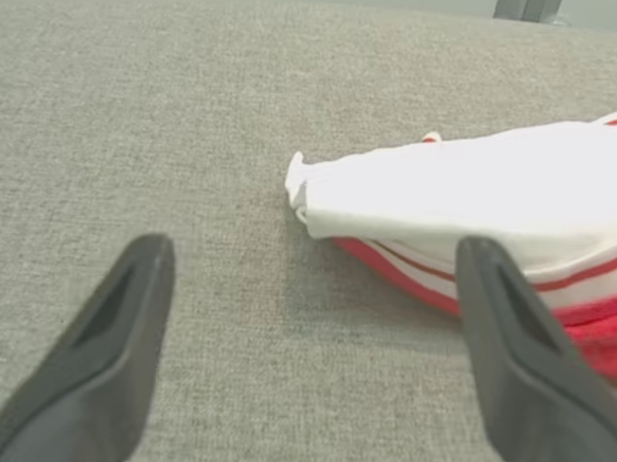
What depth would a depth sensor at the camera report for the white sleeve near (524, 193)? Answer in a sentence. The white sleeve near (524, 193) sits about 18.7cm away.
Between the surface at (178, 197) and the surface at (276, 72), which is further from where the shot was taken? Answer in a sentence. The surface at (276, 72) is further away.
depth check: the surface at (54, 35) beyond the surface at (509, 9)? (Y/N) N
